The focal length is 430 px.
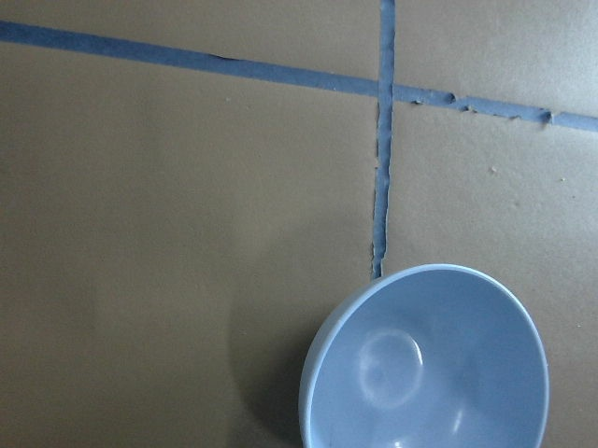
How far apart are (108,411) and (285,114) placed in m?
0.182

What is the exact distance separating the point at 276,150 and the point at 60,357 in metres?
0.153

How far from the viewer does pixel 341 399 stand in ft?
0.789

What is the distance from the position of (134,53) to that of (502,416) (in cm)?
28.3

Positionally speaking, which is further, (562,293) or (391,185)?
(562,293)

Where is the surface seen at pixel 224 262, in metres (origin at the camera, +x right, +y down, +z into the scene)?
(-0.041, 0.020, 0.236)

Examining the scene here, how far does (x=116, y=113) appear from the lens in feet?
0.729

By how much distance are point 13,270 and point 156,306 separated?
68mm

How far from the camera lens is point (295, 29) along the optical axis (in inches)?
9.89

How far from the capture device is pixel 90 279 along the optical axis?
0.216m

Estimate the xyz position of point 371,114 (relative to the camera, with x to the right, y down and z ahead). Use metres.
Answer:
(0.044, -0.068, 0.264)

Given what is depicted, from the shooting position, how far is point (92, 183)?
0.218 m

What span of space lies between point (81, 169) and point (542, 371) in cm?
27.1

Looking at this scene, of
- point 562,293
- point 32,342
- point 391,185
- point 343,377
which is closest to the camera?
point 32,342

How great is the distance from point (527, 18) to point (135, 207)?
28.7 centimetres

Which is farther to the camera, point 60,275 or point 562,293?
point 562,293

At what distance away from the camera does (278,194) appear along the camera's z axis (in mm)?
246

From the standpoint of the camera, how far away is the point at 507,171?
0.291 meters

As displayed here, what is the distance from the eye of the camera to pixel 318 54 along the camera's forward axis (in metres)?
0.255

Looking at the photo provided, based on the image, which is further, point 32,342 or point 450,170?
point 450,170

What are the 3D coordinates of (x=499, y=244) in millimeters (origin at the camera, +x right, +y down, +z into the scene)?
(132, 12, 288)

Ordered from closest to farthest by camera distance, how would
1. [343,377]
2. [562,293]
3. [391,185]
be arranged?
[343,377]
[391,185]
[562,293]

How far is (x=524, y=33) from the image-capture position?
29.8 centimetres
